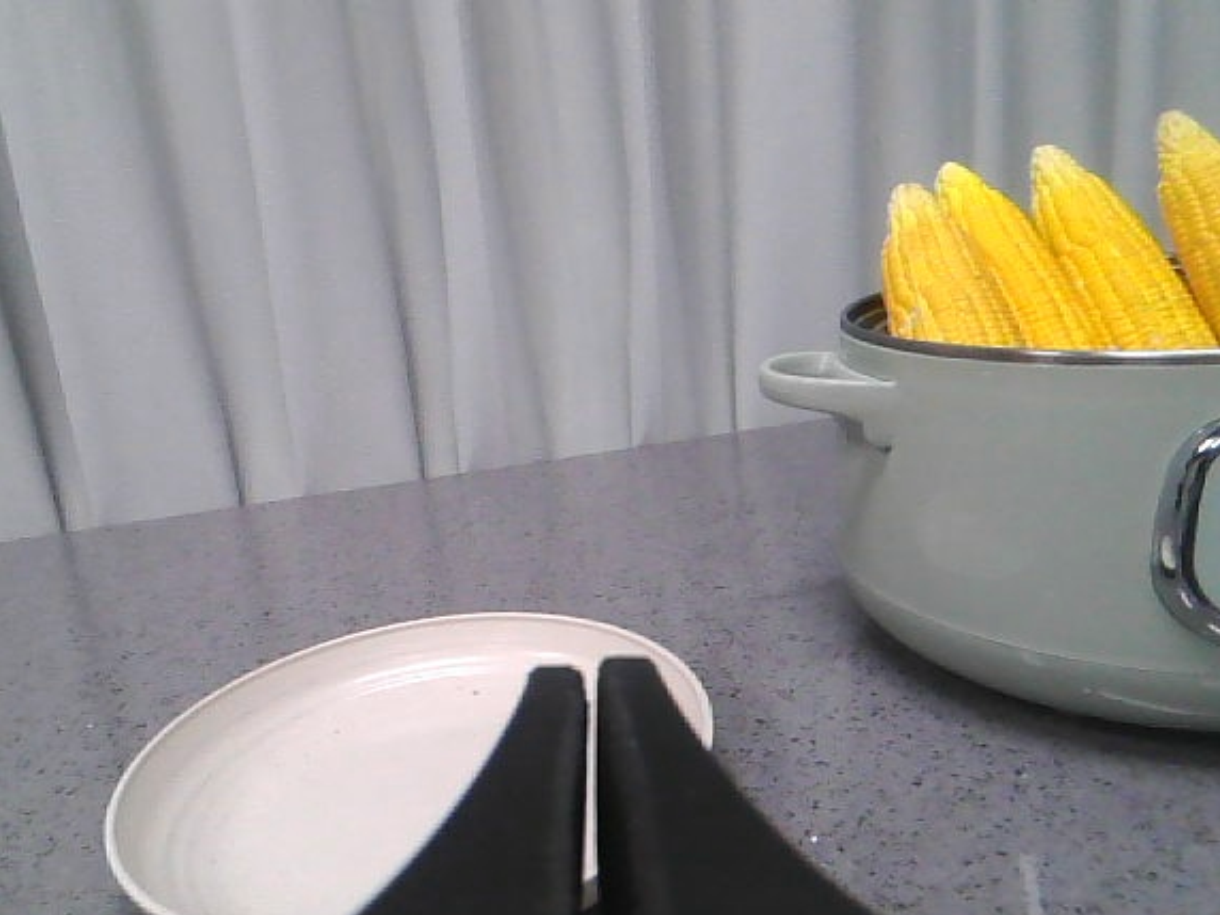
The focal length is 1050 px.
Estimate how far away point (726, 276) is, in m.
0.802
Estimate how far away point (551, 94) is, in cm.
74.7
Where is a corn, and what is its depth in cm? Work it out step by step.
Pixel: (1101, 239)
Edge pixels: (1073, 278), (1148, 233)
Size in pixels = √((1148 − 1073)² + (278 − 233)²) = 87 px
Actual size ≈ 3.8 cm
Depth = focal length × actual size / size in pixels = 1050 × 3.8 / 87 = 45.9 cm
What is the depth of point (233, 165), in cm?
71.8
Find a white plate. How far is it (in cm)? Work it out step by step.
Pixel: (284, 798)
Edge pixels: (128, 893), (624, 632)
Size in pixels = √((624 − 128)² + (893 − 632)²) = 560 px
Actual size ≈ 20.0 cm
Depth = focal length × actual size / size in pixels = 1050 × 20.0 / 560 = 37.5 cm
